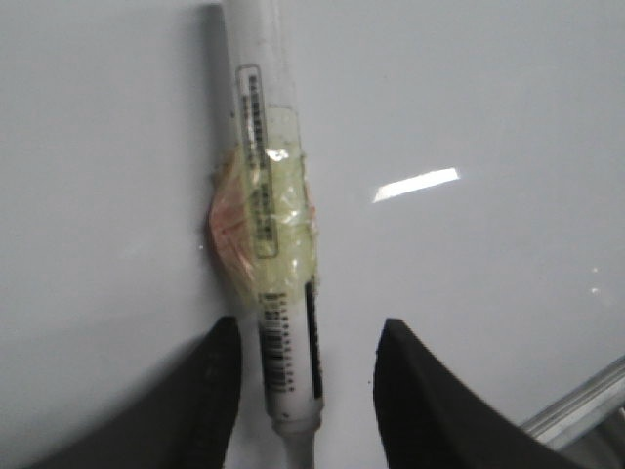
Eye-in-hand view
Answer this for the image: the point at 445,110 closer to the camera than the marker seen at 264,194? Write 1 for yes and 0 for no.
0
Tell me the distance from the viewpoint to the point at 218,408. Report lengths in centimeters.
Roughly 8.6cm.
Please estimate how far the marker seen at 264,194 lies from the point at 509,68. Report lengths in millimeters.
I'd say 127mm.
